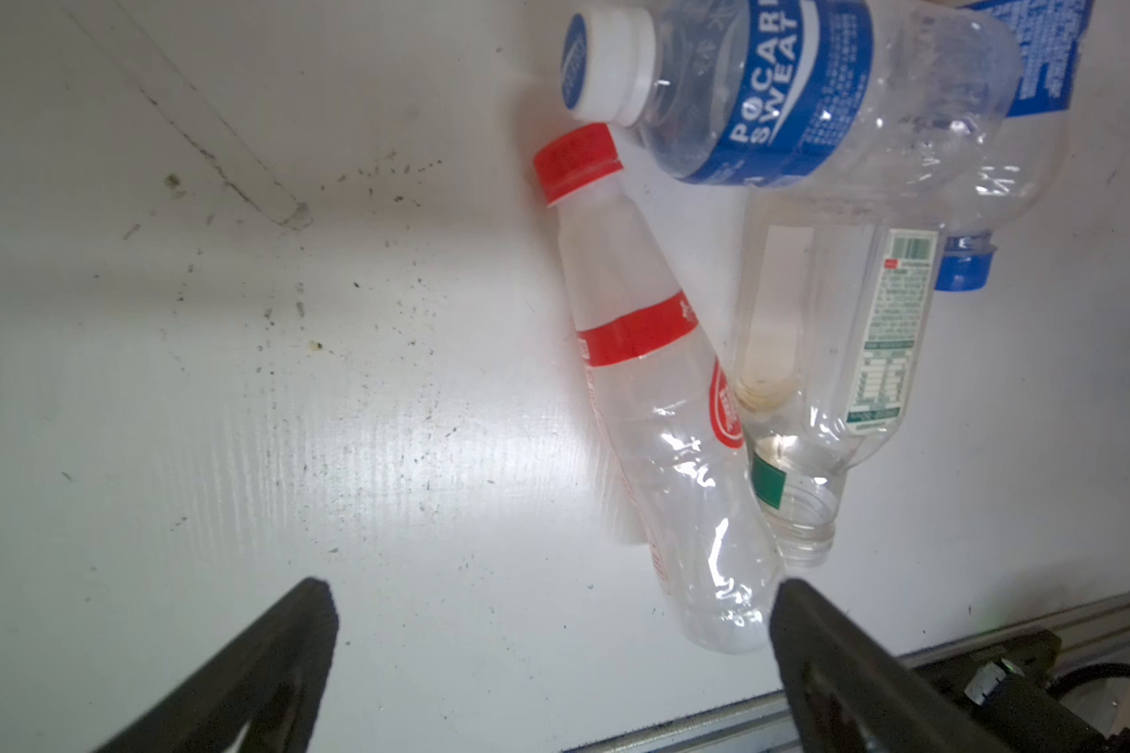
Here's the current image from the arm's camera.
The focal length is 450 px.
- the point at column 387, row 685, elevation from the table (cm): 0.0
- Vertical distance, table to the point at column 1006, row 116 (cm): 4.8
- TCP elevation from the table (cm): 10.2
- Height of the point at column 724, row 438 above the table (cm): 5.3
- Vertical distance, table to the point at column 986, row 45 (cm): 4.9
